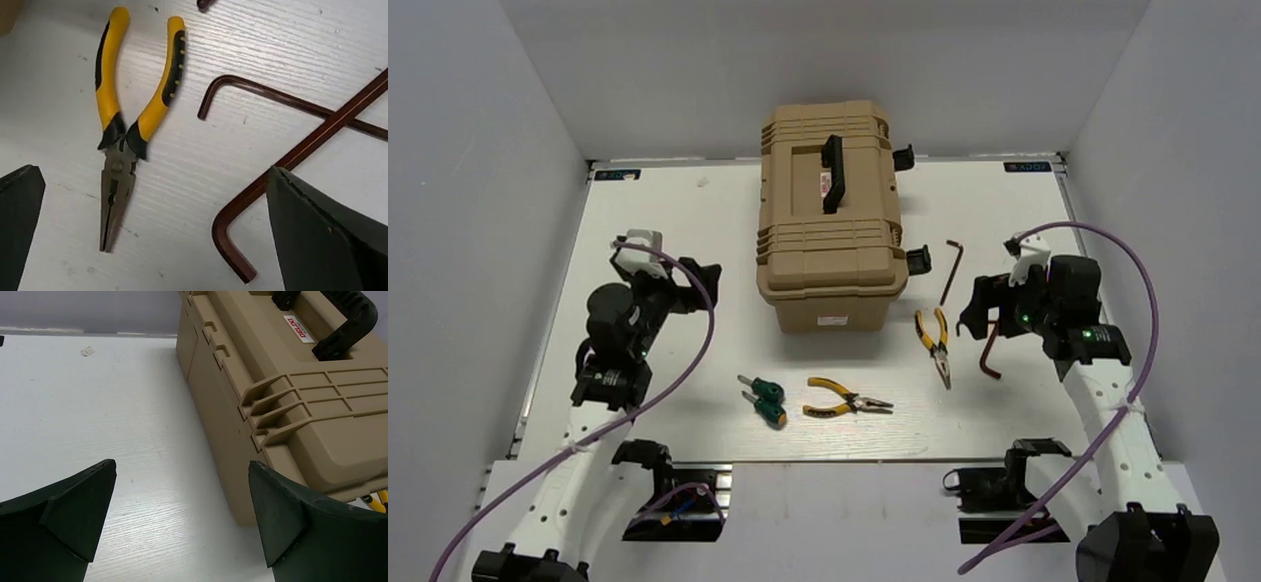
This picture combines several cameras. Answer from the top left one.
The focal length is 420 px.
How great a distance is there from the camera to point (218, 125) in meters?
0.284

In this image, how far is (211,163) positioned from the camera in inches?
11.21

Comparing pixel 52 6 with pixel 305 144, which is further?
pixel 52 6

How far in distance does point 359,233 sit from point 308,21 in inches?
8.39

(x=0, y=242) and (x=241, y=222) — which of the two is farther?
(x=241, y=222)

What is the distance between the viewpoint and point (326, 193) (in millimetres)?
277

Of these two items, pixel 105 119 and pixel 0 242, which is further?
pixel 105 119

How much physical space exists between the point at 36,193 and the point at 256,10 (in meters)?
0.197

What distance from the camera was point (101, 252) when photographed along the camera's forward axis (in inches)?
11.64

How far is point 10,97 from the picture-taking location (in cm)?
30.2

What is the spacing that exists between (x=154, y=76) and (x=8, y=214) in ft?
0.603

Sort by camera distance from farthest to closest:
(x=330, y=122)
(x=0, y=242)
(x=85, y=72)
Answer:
(x=85, y=72) → (x=330, y=122) → (x=0, y=242)

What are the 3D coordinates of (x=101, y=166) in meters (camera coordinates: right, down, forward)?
(-0.066, 0.015, 0.294)

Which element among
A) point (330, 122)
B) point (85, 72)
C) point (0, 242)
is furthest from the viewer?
point (85, 72)

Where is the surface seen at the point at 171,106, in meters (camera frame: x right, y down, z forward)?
(-0.016, -0.026, 0.287)

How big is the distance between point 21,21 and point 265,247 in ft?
0.773

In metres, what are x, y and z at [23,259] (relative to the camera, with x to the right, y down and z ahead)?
(-0.055, 0.036, 0.133)

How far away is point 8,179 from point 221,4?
202 millimetres

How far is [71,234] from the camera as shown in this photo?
298 millimetres

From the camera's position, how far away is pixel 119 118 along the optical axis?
28.3 centimetres

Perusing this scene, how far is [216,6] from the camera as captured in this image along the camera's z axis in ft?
0.927

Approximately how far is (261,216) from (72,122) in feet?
0.477

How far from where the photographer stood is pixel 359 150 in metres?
0.273
